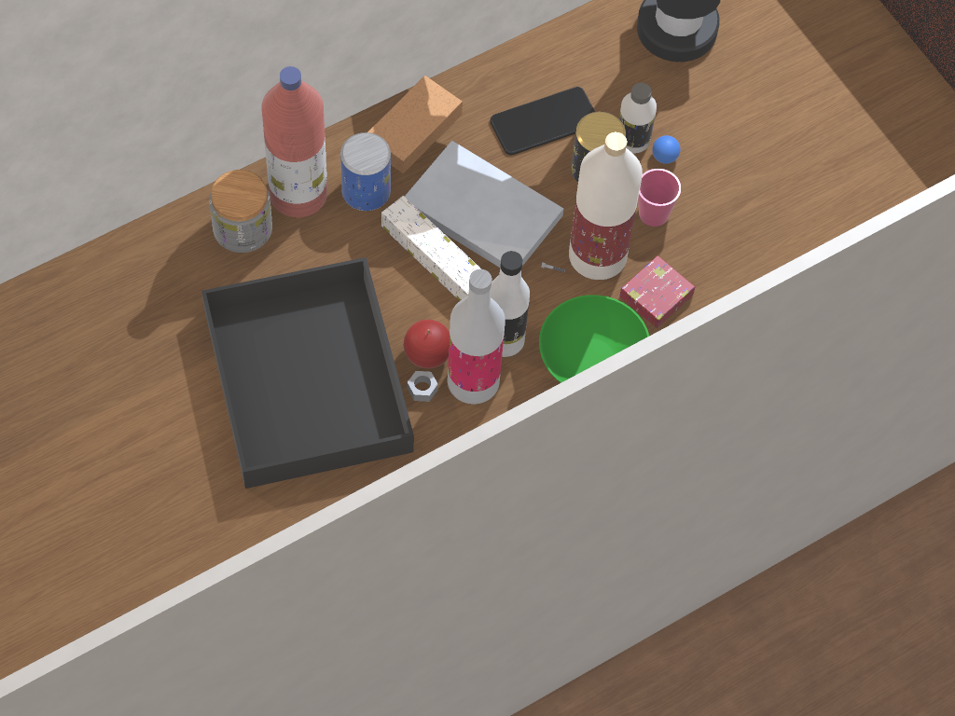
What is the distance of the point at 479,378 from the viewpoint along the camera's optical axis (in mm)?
3223

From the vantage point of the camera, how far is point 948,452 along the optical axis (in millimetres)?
4111

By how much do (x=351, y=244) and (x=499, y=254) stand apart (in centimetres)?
22.4

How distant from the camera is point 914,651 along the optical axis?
4.01 meters

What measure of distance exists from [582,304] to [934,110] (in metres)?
0.68

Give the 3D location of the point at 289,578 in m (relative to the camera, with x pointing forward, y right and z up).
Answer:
(2.846, -0.235, -0.275)

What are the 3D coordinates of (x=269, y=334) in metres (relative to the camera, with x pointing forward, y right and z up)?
(3.333, -0.305, 0.035)

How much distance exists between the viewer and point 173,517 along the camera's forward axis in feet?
10.49

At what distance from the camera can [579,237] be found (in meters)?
3.32

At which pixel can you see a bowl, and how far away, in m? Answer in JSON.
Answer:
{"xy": [587, 334], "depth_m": 3.349}

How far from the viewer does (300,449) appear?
324.9cm

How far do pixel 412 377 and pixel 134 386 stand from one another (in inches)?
15.81

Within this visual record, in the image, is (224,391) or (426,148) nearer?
(224,391)

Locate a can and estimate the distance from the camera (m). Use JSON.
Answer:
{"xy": [366, 171], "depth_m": 3.342}

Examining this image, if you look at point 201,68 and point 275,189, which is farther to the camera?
point 201,68

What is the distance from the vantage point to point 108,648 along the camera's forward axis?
271.0cm

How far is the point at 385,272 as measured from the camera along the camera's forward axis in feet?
11.12

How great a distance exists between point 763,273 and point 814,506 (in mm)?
647
